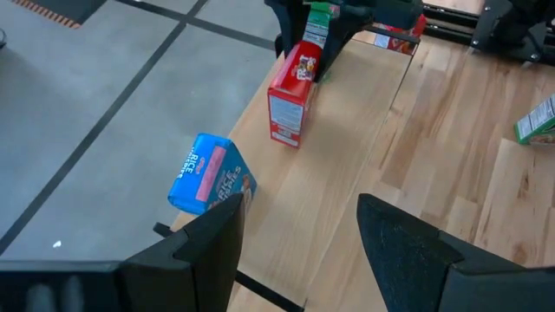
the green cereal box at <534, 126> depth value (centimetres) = 47.2
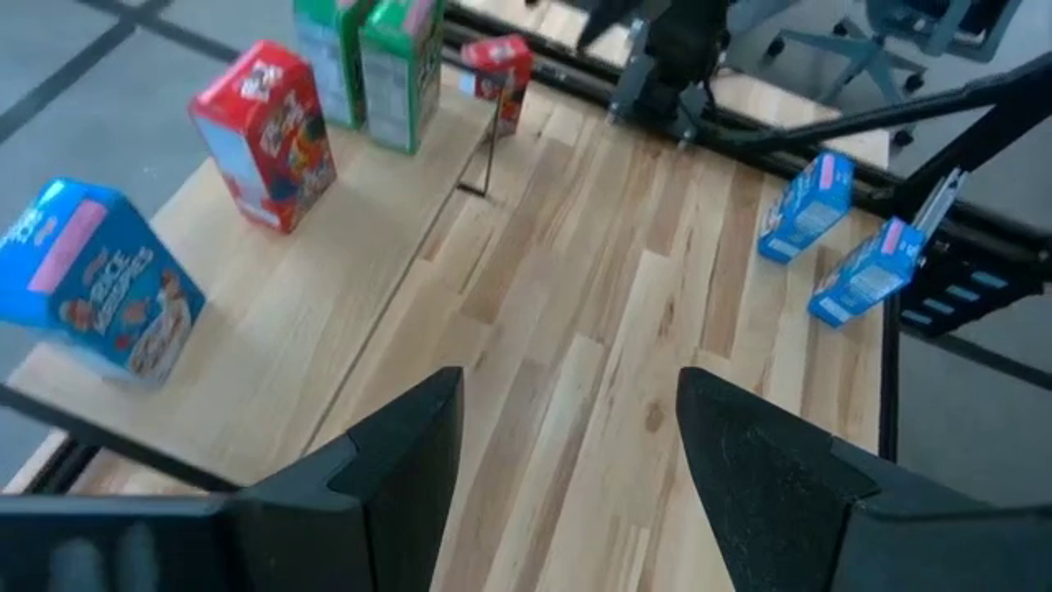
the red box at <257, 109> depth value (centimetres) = 33.0
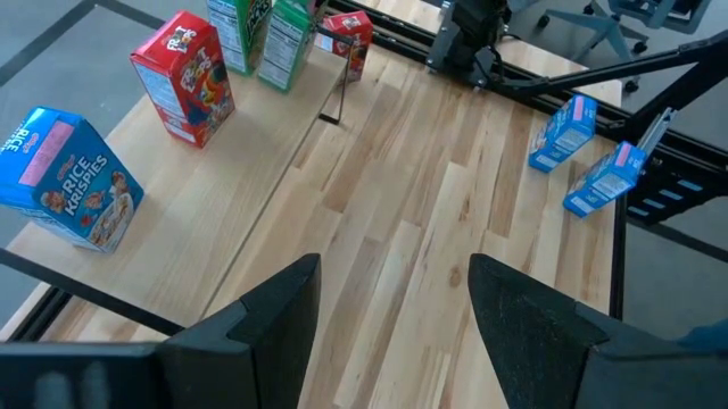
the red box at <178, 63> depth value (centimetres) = 32.3
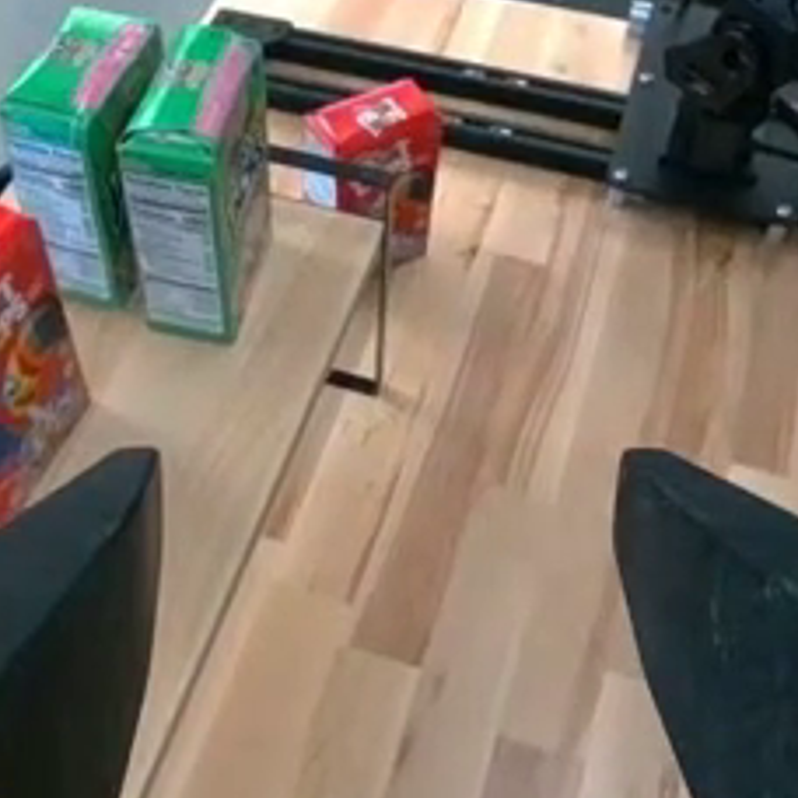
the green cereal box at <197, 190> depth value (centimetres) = 44.9
